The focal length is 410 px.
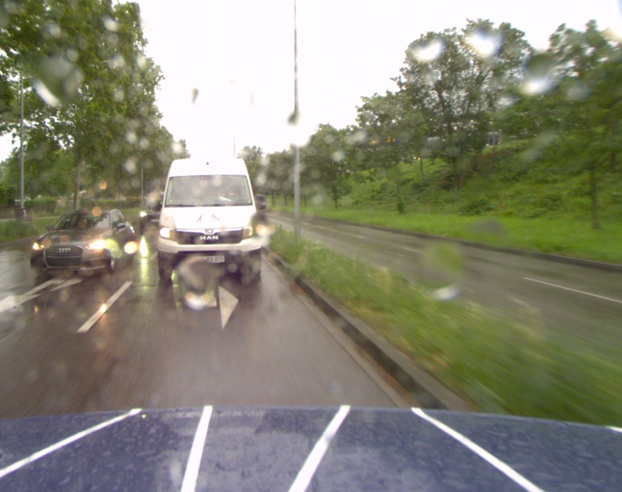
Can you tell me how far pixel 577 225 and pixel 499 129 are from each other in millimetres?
5621

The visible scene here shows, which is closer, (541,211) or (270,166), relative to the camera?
(541,211)

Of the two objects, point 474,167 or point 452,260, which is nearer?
point 452,260

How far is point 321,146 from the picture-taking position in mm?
45939

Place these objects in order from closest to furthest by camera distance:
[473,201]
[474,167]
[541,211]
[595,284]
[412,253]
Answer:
1. [595,284]
2. [412,253]
3. [541,211]
4. [473,201]
5. [474,167]

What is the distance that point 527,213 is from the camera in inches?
946

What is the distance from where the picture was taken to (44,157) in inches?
937

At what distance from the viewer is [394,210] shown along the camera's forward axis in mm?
38371

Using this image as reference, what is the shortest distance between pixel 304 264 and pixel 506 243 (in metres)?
10.4

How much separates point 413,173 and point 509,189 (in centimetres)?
2001

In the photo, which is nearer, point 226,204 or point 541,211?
point 226,204

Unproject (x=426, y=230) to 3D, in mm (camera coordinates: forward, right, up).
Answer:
(20744, 4964, 840)

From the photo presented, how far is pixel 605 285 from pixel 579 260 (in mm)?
932

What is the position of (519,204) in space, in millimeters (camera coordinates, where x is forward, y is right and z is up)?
(25614, 10788, 2458)

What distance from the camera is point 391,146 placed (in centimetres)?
3136

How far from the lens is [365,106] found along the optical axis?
3032 cm

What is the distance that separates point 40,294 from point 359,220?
23.9 meters

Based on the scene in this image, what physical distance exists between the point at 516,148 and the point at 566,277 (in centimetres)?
2718

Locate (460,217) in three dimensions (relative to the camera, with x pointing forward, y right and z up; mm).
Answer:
(27570, 8497, 1868)

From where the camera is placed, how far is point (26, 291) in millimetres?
6795

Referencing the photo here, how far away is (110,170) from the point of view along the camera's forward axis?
122 feet

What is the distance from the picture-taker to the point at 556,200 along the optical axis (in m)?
24.4

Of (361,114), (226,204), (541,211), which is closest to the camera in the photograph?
(226,204)
